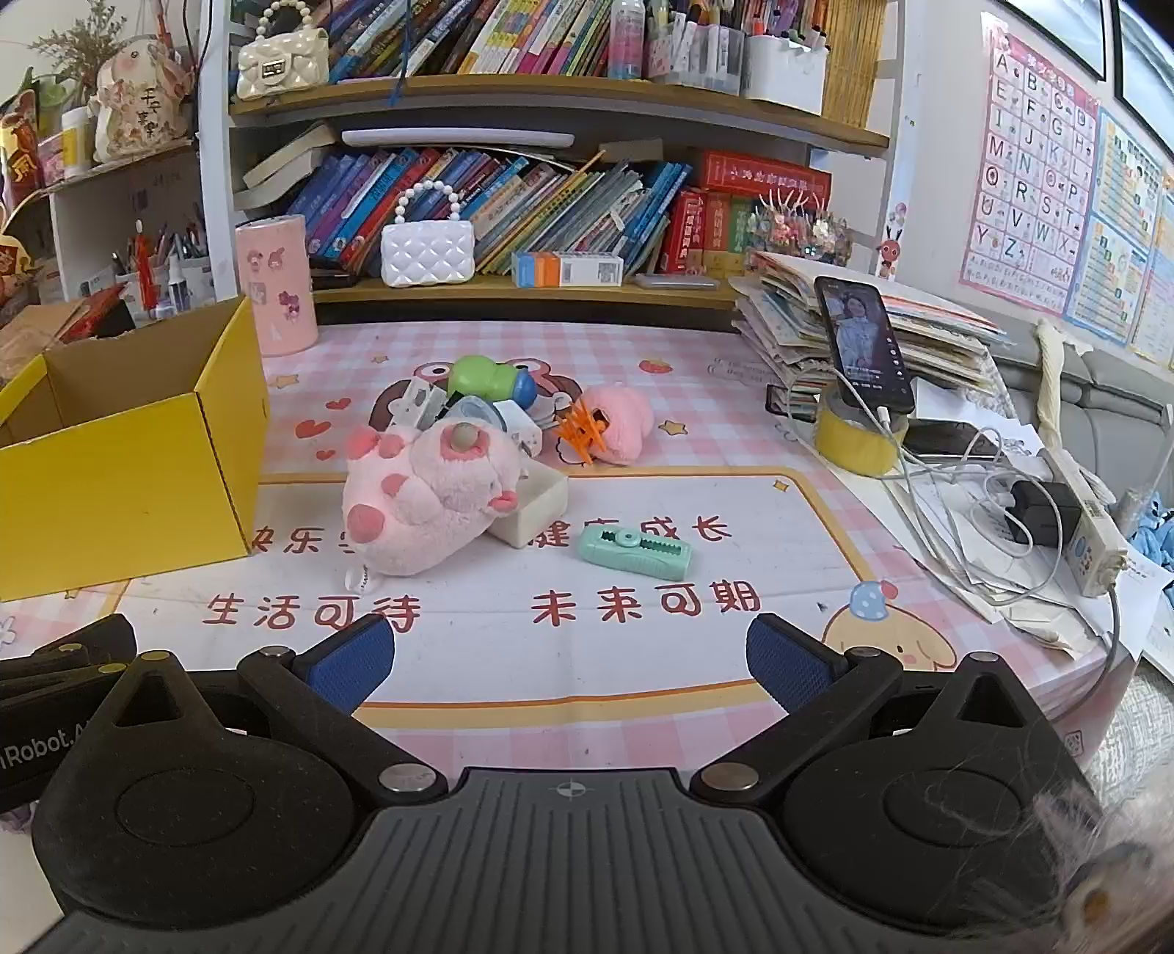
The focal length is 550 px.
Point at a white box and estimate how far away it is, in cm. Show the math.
Location: (533, 511)
Opposite edges: (514, 547), (550, 466)
Span in the image = √((550 - 514)² + (547 - 466)²) = 89 px
Actual span ≈ 5.9 cm
Depth = focal length × actual span / span in the image = 550 × 5.9 / 89 = 36.5 cm
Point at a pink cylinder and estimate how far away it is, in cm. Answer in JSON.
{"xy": [279, 287], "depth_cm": 53.6}
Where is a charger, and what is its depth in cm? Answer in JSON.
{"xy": [1028, 514], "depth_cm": 33.5}
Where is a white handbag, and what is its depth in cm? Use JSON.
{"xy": [430, 254], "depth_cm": 65.7}
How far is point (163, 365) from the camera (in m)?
0.396
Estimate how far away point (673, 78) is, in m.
0.523
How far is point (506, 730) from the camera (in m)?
0.237
